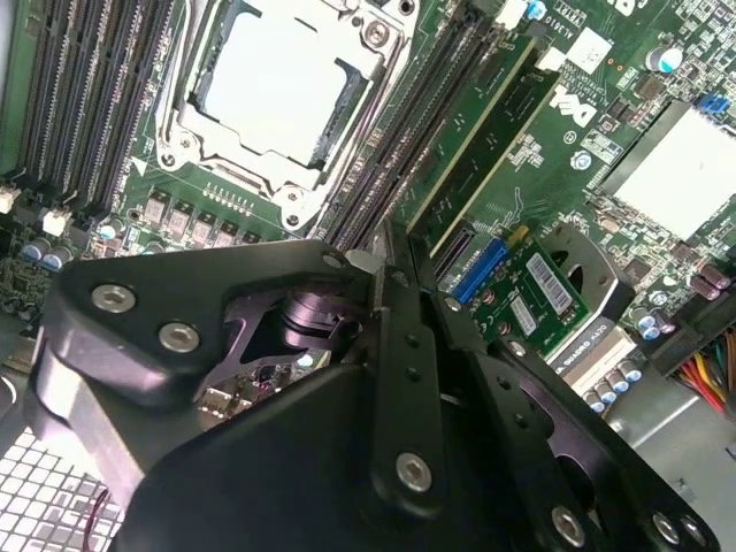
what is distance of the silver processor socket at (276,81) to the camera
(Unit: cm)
16.5

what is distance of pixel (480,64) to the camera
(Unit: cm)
16.7

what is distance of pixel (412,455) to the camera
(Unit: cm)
6.7

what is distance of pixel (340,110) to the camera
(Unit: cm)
17.2

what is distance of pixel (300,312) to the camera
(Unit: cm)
11.4

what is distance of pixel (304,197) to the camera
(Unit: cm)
19.2

